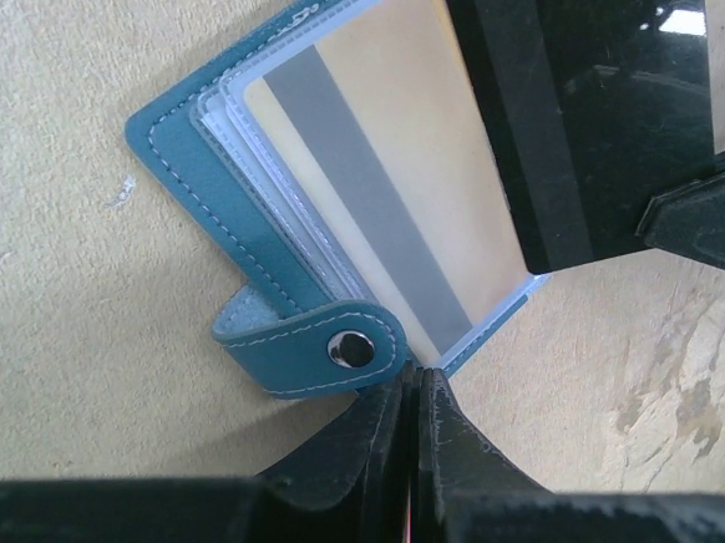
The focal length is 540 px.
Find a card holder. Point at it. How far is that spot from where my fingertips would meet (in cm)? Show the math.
Where the fingertips would meet: pixel (413, 376), depth ≈ 14.8 cm
Card holder: pixel (325, 166), depth ≈ 11.8 cm
Ahead = object depth − fingertip depth = 11.8 − 14.8 = -3.0 cm
Right of the fingertips ≈ -1.8 cm
Down from the fingertips ≈ -5.1 cm
Distance = √(ahead² + right² + down²) = √((-3.0)² + (-1.8)² + (-5.1)²) = 6.2 cm
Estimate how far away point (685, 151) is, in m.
0.14
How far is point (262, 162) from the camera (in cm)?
11.0
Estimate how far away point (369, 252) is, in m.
0.13
